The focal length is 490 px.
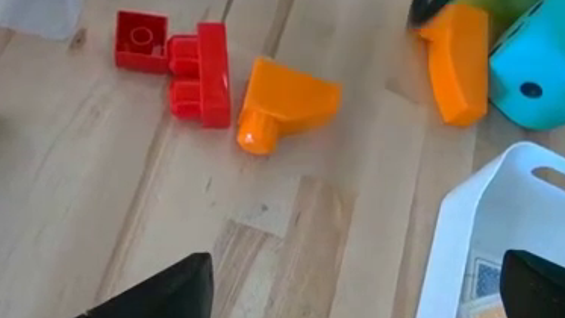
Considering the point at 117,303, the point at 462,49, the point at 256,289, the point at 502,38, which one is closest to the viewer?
the point at 117,303

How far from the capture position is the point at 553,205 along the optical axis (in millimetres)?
346

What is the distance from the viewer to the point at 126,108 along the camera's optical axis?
0.33 meters

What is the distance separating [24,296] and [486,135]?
35.3cm

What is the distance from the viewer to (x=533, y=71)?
365 millimetres

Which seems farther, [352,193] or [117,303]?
[352,193]

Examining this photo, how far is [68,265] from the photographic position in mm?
293

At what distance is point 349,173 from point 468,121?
0.11 meters

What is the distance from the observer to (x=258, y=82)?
32.9 centimetres

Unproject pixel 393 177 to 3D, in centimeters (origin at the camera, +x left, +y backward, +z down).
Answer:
(-8.4, -36.6, 1.4)

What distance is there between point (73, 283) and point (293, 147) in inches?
6.52

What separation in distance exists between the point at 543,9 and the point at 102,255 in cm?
35.5

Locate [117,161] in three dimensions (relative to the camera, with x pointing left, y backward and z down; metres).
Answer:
(0.104, -0.320, 0.002)

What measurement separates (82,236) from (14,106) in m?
0.09

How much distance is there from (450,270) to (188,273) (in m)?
0.26

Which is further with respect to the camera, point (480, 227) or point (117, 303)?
point (480, 227)

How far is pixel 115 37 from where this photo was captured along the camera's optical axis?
32.5 cm

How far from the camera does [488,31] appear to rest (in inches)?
17.03

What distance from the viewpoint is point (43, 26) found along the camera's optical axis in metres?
0.34

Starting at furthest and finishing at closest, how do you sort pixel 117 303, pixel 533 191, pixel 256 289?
pixel 533 191 → pixel 256 289 → pixel 117 303

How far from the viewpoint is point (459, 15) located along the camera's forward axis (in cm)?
39.4

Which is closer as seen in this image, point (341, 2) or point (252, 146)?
point (252, 146)

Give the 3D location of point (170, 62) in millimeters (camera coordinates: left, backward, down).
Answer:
(73, -335, -63)
